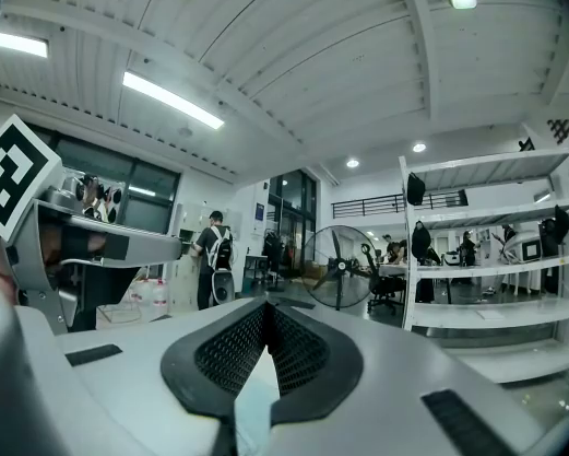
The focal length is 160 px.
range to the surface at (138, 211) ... 2.31m
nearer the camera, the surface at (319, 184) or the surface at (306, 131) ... The surface at (306, 131)
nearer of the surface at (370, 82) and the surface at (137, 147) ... The surface at (370, 82)
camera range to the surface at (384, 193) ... 6.47m
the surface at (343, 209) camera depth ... 7.66m
